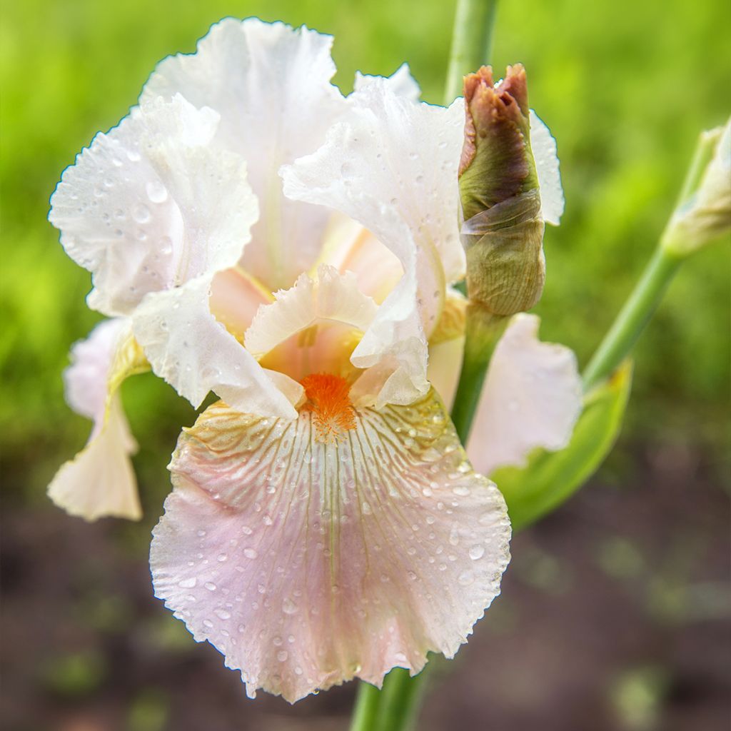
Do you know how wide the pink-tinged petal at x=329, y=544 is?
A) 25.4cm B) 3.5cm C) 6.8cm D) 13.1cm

C

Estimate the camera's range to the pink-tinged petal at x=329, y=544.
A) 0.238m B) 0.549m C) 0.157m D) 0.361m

A

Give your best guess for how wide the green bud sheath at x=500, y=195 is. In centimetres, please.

1.4cm

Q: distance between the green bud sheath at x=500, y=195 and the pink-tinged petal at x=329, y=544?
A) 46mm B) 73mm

B

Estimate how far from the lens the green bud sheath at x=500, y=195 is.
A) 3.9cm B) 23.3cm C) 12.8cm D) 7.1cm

B

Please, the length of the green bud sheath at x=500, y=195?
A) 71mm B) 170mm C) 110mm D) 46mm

D

